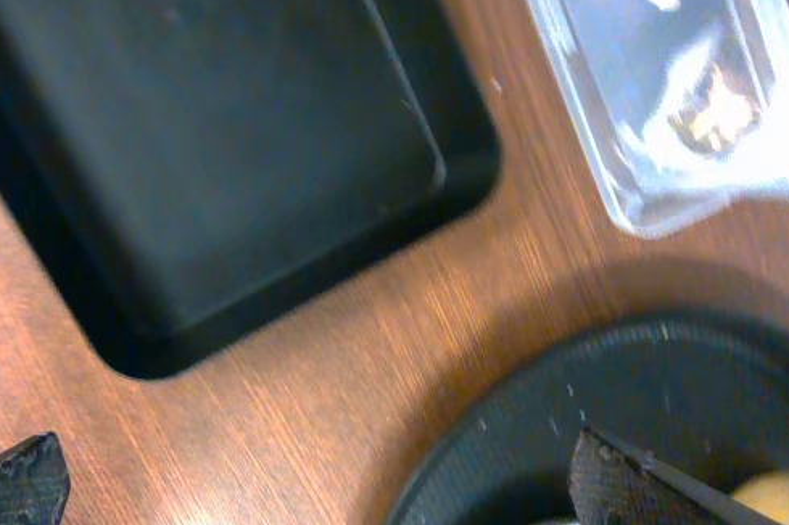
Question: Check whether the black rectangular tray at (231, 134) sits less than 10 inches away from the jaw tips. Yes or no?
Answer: Yes.

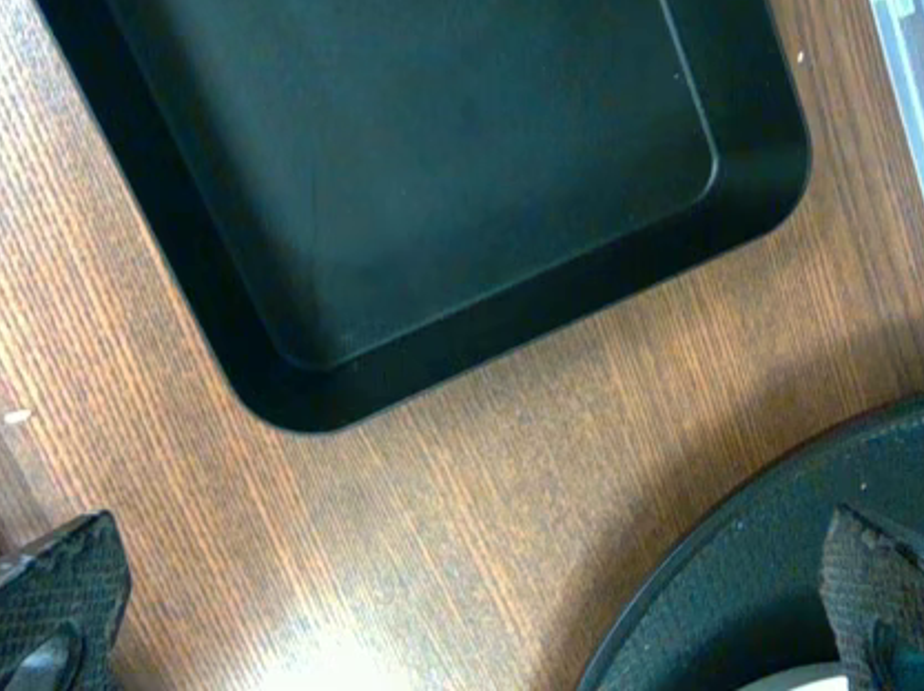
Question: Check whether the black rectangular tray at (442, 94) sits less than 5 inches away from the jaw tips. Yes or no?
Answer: No.

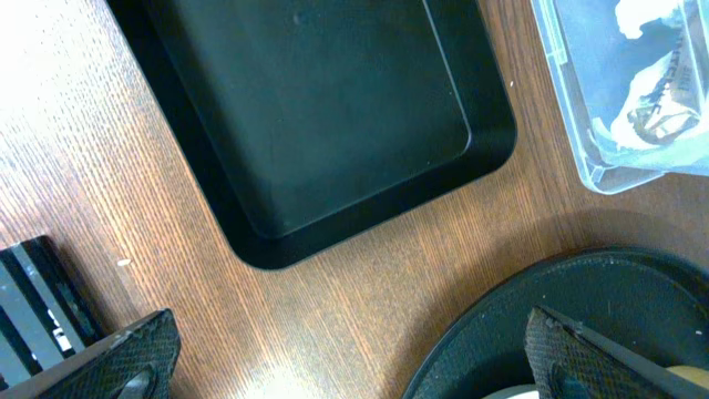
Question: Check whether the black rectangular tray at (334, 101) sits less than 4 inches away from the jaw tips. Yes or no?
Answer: No.

